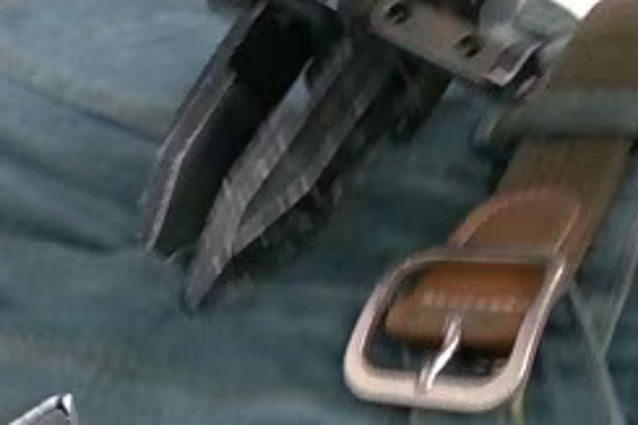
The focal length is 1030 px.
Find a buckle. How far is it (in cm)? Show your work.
Position in the image: (430, 387)
Opposite edges: (354, 324), (541, 334)
Size in the image = √((541 - 354)² + (334 - 324)²) = 187 px
Actual size ≈ 4.3 cm
Depth = focal length × actual size / size in the image = 1030 × 4.3 / 187 = 23.7 cm
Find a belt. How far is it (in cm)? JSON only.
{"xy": [472, 301], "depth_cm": 23.6}
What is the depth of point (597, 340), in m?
0.234
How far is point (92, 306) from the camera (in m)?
0.236
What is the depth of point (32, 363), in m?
0.224
